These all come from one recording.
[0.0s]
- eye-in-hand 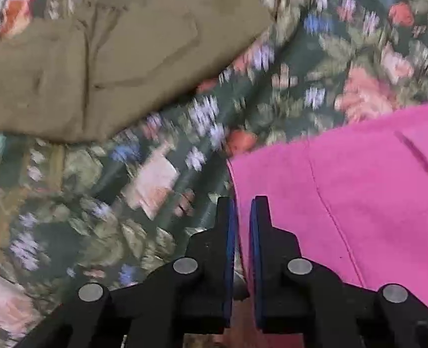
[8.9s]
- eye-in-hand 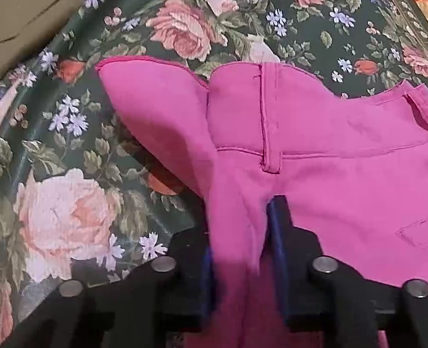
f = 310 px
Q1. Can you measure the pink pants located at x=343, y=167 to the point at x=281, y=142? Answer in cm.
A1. approximately 3.9 cm

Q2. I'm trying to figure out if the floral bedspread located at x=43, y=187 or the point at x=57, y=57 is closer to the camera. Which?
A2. the floral bedspread located at x=43, y=187

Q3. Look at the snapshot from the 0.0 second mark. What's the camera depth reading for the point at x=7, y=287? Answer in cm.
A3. approximately 18.7 cm

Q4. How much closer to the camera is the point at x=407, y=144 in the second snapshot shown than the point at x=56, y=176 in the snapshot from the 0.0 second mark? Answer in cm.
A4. 6.7 cm

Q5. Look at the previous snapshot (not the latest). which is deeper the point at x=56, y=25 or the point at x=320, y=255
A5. the point at x=56, y=25

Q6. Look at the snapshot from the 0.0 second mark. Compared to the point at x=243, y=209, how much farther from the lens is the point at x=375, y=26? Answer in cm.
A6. approximately 7.9 cm

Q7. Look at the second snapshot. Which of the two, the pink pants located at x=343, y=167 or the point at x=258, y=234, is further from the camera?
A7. the pink pants located at x=343, y=167

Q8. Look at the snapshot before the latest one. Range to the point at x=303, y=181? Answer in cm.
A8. approximately 12.7 cm

